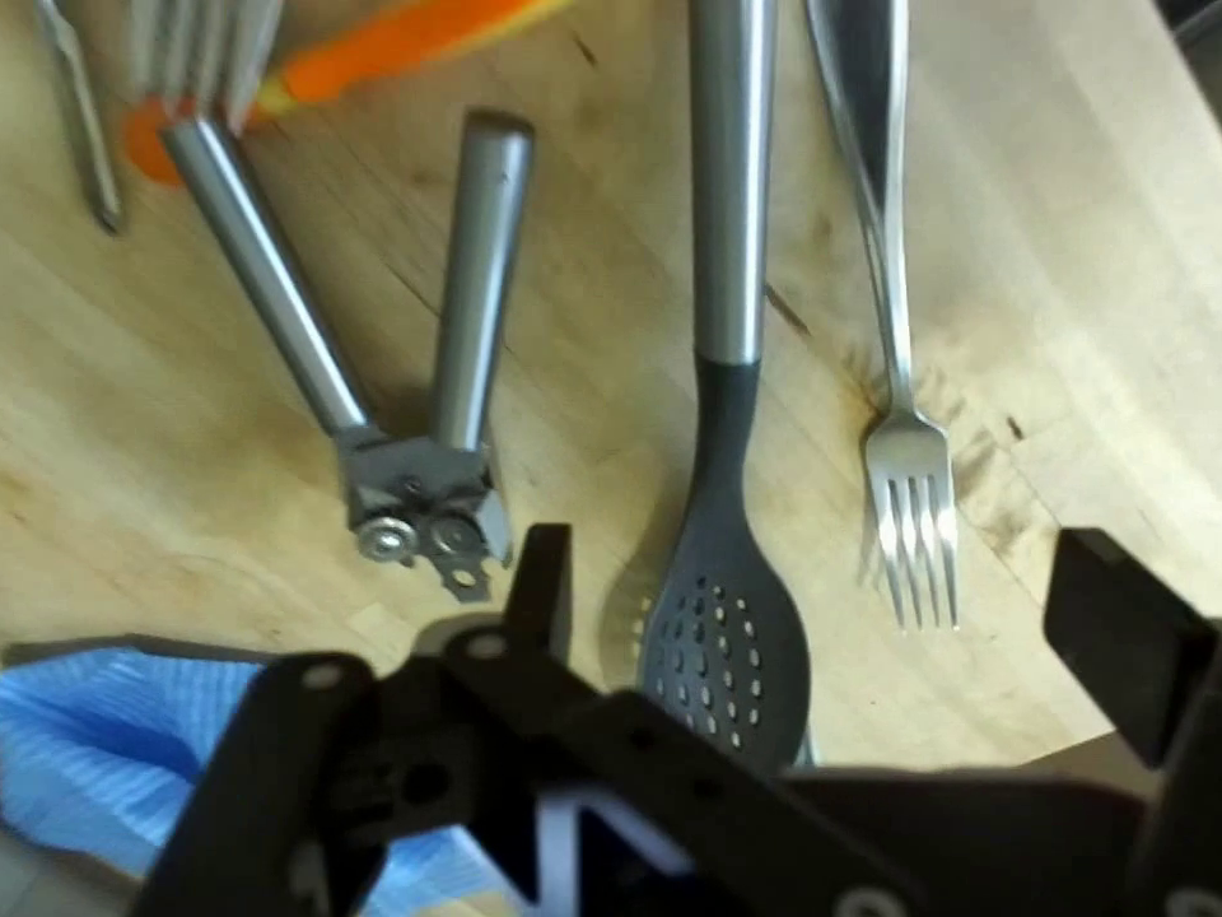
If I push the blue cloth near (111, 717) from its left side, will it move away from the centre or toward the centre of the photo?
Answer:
toward the centre
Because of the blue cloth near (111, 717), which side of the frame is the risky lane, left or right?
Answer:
left
